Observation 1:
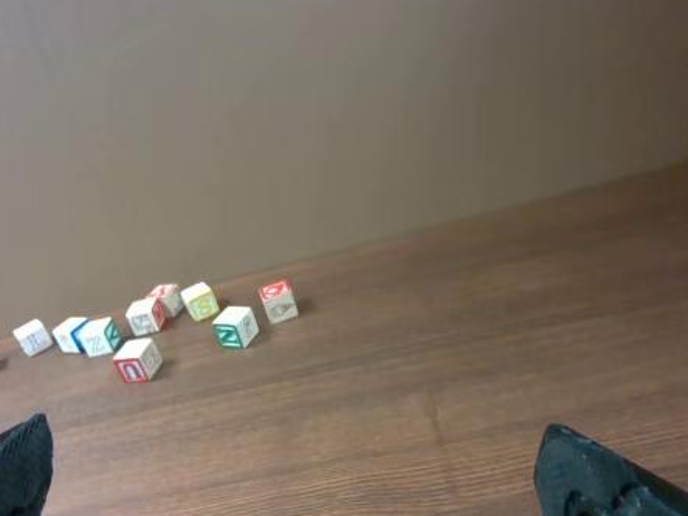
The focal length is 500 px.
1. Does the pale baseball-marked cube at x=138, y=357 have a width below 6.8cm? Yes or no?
yes
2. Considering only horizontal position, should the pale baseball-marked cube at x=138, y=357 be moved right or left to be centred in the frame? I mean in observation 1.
right
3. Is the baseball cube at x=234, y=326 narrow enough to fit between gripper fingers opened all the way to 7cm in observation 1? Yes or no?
yes
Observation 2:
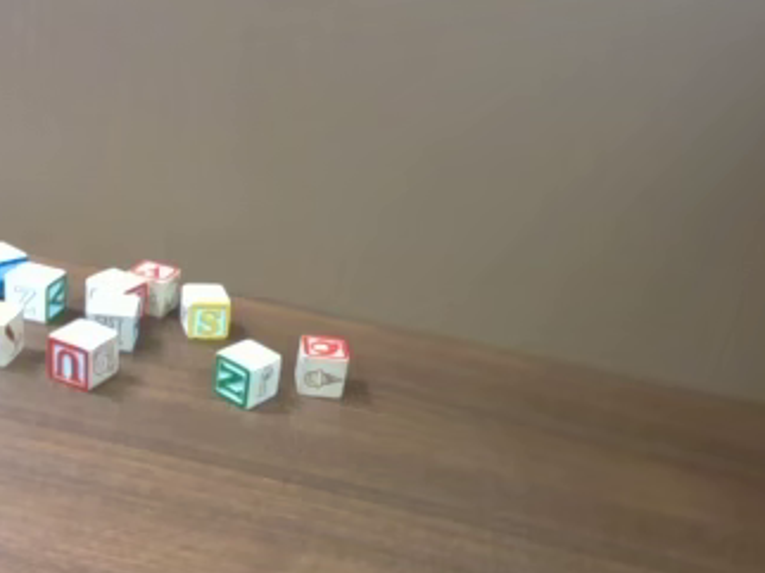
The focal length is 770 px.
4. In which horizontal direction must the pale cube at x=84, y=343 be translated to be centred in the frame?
right
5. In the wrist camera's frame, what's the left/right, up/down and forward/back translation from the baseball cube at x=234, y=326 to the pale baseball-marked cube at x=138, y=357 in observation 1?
left by 8.9cm; down by 2.8cm; back by 0.7cm
